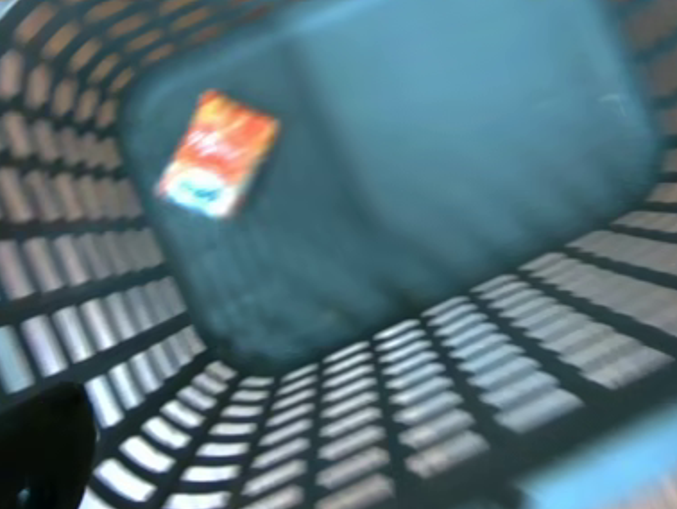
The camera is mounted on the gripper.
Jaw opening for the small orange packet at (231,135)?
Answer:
Something like 2.1 inches.
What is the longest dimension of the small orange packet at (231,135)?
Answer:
It's 2.9 inches long.
